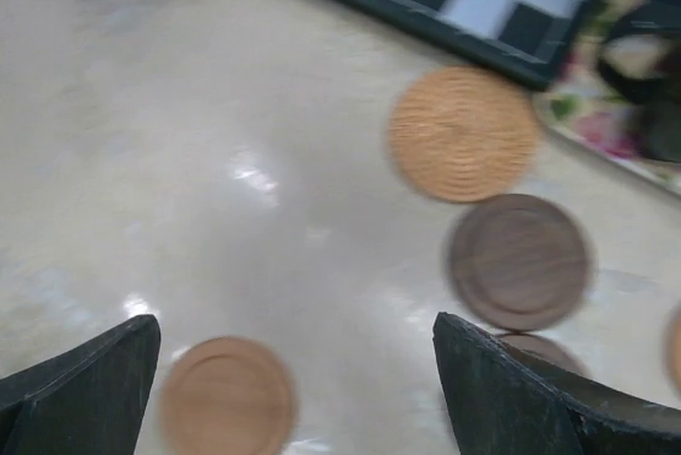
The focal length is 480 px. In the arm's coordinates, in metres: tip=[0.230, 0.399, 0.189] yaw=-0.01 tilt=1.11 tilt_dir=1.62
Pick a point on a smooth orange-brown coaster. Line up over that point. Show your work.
Smooth orange-brown coaster: at (228, 406)
Going straight down, the gripper lands at: (326, 353)
Error right in the image ≈ -0.064 m
Error up in the image ≈ -0.035 m
Image right, in the arm's axes = (cos(yaw), sin(yaw)) = (cos(-0.01), sin(-0.01)) = (1.000, -0.010)
Image up, in the arm's axes = (-sin(yaw), cos(yaw)) = (0.010, 1.000)
Move = error right × image right + error up × image up = -0.064 × (1.000, -0.010) + (-0.035) × (0.010, 1.000) = (-0.064, -0.034) m
Target = tip + move = (0.230, 0.399) + (-0.064, -0.034) = (0.166, 0.365) m
Length of the move = √((-0.064)² + (-0.034)²) = 0.072 m
Lined up before the move (within 0.02 m)? 0.072 ≥ 0.02, so no
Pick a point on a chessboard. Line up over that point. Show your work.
Chessboard: at (511, 17)
Going straight down, the gripper lands at: (326, 353)
Error right in the image ≈ 0.128 m
Error up in the image ≈ 0.219 m
Image right, in the arm's axes = (cos(yaw), sin(yaw)) = (cos(-0.01), sin(-0.01)) = (1.000, -0.010)
Image up, in the arm's axes = (-sin(yaw), cos(yaw)) = (0.010, 1.000)
Move = error right × image right + error up × image up = 0.128 × (1.000, -0.010) + 0.219 × (0.010, 1.000) = (0.130, 0.218) m
Target = tip + move = (0.230, 0.399) + (0.130, 0.218) = (0.360, 0.617) m
Length of the move = √(0.130² + 0.218²) = 0.254 m
Lined up before the move (within 0.02 m)? 0.254 ≥ 0.02, so no
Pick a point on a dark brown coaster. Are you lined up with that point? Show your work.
Dark brown coaster: at (518, 259)
Going straight down, the gripper lands at: (326, 353)
Error right in the image ≈ 0.124 m
Error up in the image ≈ 0.058 m
Image right, in the arm's axes = (cos(yaw), sin(yaw)) = (cos(-0.01), sin(-0.01)) = (1.000, -0.010)
Image up, in the arm's axes = (-sin(yaw), cos(yaw)) = (0.010, 1.000)
Move = error right × image right + error up × image up = 0.124 × (1.000, -0.010) + 0.058 × (0.010, 1.000) = (0.125, 0.057) m
Target = tip + move = (0.230, 0.399) + (0.125, 0.057) = (0.355, 0.456) m
Length of the move = √(0.125² + 0.057²) = 0.137 m
Lined up (within 0.02 m)? 0.137 ≥ 0.02, so no
